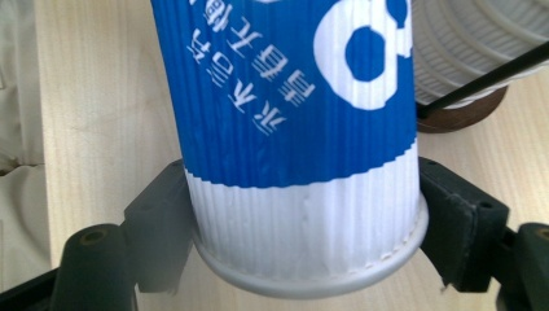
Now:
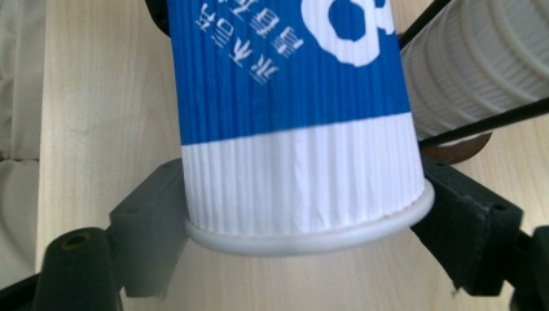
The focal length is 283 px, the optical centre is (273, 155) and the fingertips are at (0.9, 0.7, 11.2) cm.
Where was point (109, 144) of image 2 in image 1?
[109, 138]
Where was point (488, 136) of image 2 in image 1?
[503, 93]
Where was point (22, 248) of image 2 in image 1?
[41, 245]
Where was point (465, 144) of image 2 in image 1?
[478, 103]
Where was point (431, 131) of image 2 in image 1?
[437, 93]
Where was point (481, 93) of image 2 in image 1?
[487, 42]
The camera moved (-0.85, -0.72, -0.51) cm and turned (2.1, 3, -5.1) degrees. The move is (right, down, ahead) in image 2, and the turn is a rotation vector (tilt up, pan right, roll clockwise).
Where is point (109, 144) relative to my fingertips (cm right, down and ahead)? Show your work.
Same point in image 1: (109, 138)
Lens distortion: small
Corrected for the turn = (109, 138) rotated by (-2.1, -3, 5.1) degrees = (91, 132)
Disparity in x = 91 - 109 = -18 px
Pixels from centre = 91 - 273 = -182 px
Depth = (focal length × move right - pixels from centre × move ahead) / disparity = (283 × (-0.85) - (-182) × (-0.51)) / (-18) = (-240.55 - 92.82) / (-18) = -333.37 / (-18) = 18.5 cm
Right of the camera = (x - centre x) × depth / focal length = (109 - 273) × 18.5 / 283 = -10.7 cm
Down from the camera = (y - centre y) × depth / focal length = (144 - 155) × 18.5 / 283 = -0.7 cm
Offset = (right, down, depth) - fingertips = (-10.7, -0.7, 18.5) - (0.9, 0.7, 11.2) = (-11.6, -1.4, 7.3) cm
Between the fingers? no
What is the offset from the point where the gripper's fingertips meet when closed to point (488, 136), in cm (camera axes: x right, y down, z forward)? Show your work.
Same point in image 1: (503, 93)
Lens distortion: small
Corrected for the turn = (503, 93) rotated by (-2.1, -3, 5.1) degrees = (482, 125)
Disparity in y = 125 - 136 = -11 px
Pixels from centre = 125 - 155 = -30 px
Depth = (focal length × move down - pixels from centre × move ahead) / disparity = (283 × (-0.72) - (-30) × (-0.51)) / (-11) = (-203.76 - 15.3) / (-11) = -219.06 / (-11) = 19.9 cm
Right of the camera ≈ 15.3 cm
Down from the camera ≈ -1.3 cm
Offset = (right, down, depth) - fingertips = (15.3, -1.3, 19.9) - (0.9, 0.7, 11.2) = (14.4, -2.0, 8.7) cm
Between the fingers? no
